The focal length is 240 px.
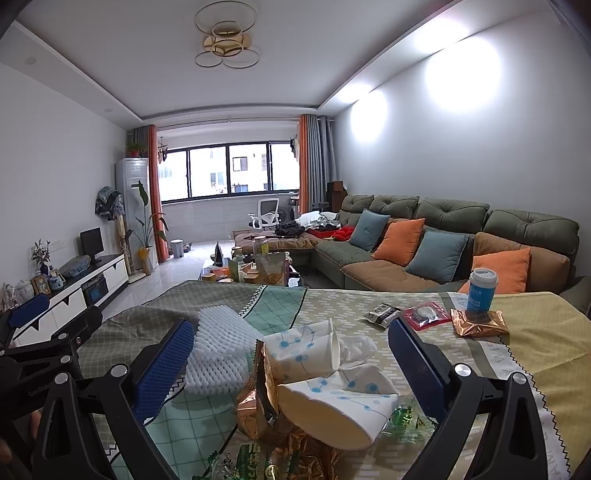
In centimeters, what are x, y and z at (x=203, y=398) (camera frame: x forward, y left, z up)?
(19.6, 9.5, -16.4)

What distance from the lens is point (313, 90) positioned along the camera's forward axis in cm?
272.6

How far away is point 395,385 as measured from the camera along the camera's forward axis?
0.206 metres

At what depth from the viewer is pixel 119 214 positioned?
2.455 metres

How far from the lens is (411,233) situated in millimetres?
1626

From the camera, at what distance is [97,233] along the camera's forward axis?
81.48 inches

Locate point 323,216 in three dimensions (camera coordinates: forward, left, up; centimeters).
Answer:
(302.5, -35.1, 30.0)

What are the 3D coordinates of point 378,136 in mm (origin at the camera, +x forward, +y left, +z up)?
(2564, -994, 1251)

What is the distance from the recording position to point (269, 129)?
442.5cm

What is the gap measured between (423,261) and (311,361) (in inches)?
56.91

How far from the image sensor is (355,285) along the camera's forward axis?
157.5 cm

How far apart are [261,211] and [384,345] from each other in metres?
4.012

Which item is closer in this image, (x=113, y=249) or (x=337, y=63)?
(x=337, y=63)

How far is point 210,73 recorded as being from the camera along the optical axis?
1.989m

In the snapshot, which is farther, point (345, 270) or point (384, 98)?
point (384, 98)

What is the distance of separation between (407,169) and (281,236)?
1.578 meters

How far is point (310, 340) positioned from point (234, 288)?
27.3 cm

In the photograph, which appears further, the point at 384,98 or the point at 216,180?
the point at 216,180

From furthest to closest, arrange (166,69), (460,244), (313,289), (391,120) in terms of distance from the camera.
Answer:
(391,120) > (166,69) > (460,244) > (313,289)

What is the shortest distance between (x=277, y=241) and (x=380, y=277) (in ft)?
3.987

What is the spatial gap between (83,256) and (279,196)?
3749 mm

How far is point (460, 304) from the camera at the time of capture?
352 millimetres

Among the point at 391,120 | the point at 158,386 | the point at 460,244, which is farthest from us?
the point at 391,120
